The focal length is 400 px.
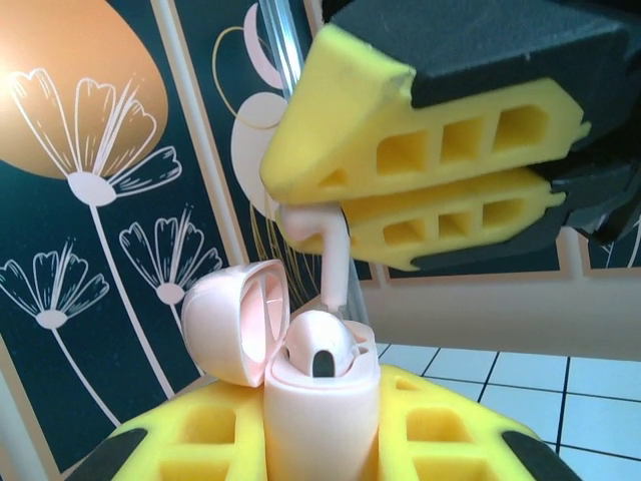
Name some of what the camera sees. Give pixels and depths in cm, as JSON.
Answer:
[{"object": "pale pink case", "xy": [321, 401], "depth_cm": 6.0}, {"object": "seated pink earbud", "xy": [318, 346], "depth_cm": 6.6}]

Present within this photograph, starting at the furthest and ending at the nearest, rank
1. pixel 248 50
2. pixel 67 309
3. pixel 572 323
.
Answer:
pixel 248 50, pixel 572 323, pixel 67 309

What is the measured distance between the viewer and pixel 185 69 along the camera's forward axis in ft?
2.02

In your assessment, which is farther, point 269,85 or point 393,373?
point 269,85

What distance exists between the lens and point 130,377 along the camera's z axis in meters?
0.50

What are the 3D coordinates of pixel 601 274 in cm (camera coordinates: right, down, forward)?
(43.5, 4.8, 60.3)

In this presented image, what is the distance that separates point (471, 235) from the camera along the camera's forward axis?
0.10m

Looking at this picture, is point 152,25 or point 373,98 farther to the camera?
point 152,25

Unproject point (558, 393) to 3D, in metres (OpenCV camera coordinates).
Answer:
(0.319, 0.200, 0.521)

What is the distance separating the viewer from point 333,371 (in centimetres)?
6.4

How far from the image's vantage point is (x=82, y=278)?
1.545 ft

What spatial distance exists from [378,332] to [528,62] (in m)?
0.85

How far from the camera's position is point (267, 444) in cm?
6.4

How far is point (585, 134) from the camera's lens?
7.9 cm

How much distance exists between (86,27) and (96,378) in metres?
0.44

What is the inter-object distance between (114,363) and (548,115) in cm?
54.1

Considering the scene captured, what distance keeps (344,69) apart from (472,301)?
725 millimetres

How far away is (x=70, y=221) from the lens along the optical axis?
1.529ft
